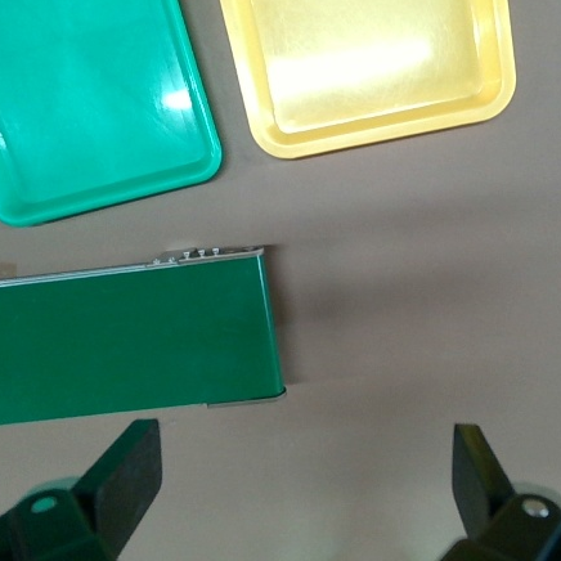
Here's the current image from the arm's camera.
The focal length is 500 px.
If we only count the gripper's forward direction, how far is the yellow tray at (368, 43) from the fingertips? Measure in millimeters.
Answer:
364 millimeters
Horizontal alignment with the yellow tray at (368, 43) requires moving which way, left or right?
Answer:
Right
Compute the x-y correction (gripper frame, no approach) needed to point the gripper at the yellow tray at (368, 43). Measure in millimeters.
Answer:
Right by 39 millimeters, up by 232 millimeters
